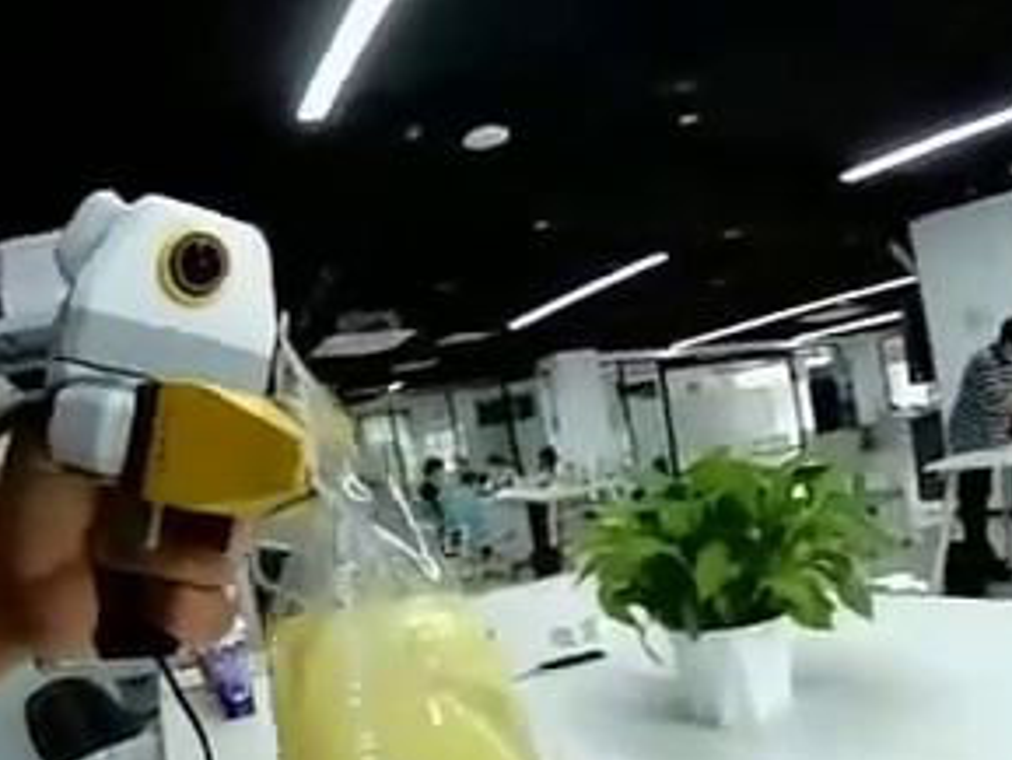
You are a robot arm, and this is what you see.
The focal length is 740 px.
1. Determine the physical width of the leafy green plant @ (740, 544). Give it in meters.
I'd say 0.188 m.
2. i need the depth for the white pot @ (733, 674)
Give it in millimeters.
The white pot @ (733, 674) sits about 812 mm away.
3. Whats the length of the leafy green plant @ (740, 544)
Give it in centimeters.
Somewhere around 35.4 cm.
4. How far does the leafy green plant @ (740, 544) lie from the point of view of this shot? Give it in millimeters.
The depth is 784 mm.
